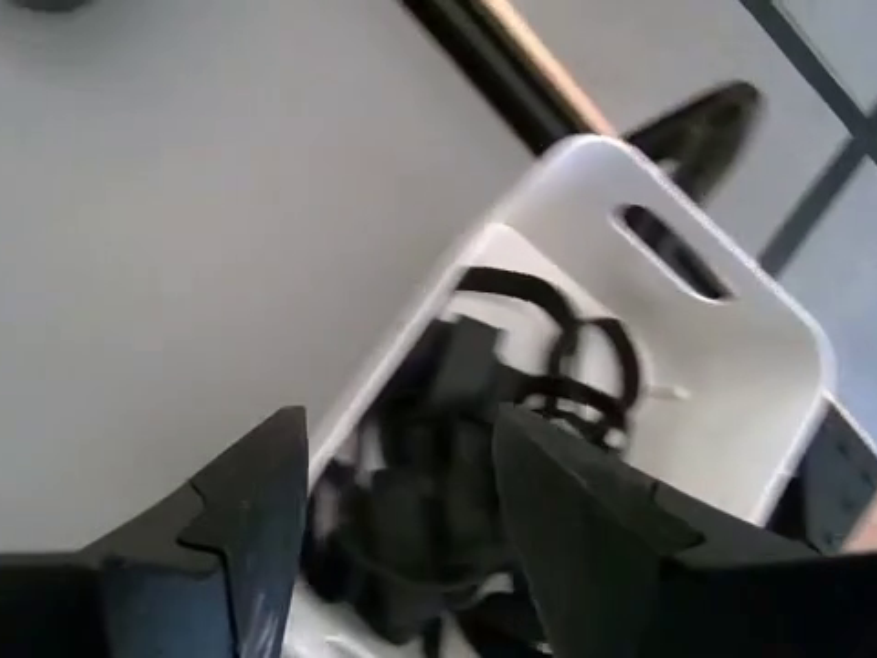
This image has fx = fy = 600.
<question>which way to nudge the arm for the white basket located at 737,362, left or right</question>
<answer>right</answer>
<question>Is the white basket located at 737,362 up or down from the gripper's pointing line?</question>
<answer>down</answer>
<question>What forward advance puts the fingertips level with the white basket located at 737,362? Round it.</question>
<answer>13 centimetres</answer>
